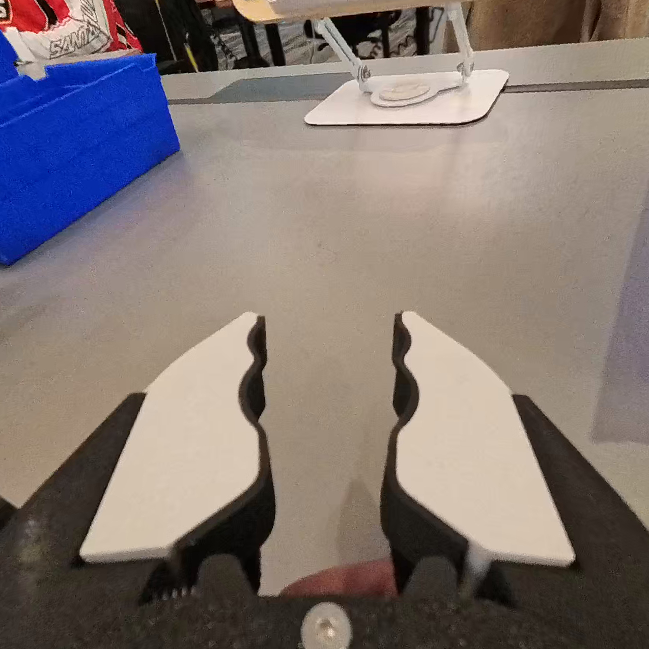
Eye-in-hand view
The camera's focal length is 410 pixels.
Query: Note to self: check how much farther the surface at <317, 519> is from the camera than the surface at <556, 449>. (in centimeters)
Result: 9.9
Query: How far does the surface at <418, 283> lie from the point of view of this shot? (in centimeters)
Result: 27.7
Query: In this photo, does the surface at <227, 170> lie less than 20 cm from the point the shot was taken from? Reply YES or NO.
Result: NO
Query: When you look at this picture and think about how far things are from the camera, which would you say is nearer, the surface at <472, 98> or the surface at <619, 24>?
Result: surface at <472, 98>
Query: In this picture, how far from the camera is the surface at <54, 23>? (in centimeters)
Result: 116.9
